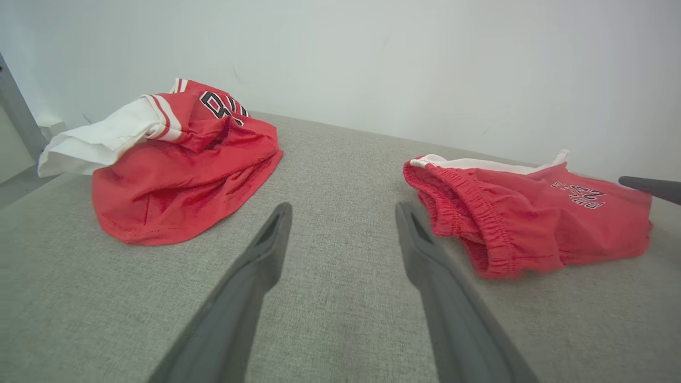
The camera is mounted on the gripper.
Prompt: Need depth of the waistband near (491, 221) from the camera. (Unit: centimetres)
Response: 20.1 cm.

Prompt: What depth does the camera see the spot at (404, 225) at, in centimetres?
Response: Around 9.6 cm.

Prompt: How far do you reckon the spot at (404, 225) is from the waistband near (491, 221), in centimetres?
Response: It comes to 14.2 cm.

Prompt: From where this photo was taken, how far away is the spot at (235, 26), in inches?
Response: The camera is 21.4 in from the spot at (235, 26).

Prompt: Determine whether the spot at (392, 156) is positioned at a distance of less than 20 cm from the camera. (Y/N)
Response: N.

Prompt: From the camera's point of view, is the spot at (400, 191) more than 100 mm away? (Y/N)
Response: Y.

